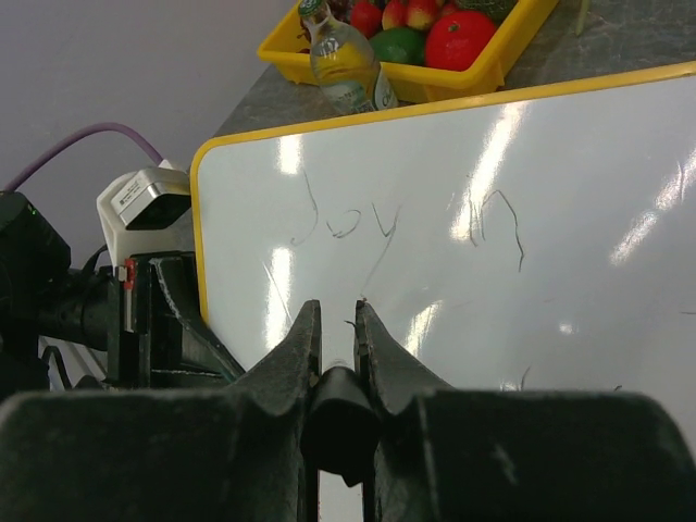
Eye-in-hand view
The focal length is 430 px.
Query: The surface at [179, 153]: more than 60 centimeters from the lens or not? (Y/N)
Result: Y
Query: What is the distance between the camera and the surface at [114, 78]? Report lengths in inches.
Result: The camera is 24.6 inches from the surface at [114, 78].
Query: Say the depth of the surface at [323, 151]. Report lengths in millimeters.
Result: 249 millimeters, roughly.
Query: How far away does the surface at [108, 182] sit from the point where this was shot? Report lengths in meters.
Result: The camera is 0.658 meters from the surface at [108, 182].
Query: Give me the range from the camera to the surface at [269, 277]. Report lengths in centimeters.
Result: It's 27.2 centimeters away.
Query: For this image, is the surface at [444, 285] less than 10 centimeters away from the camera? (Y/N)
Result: N
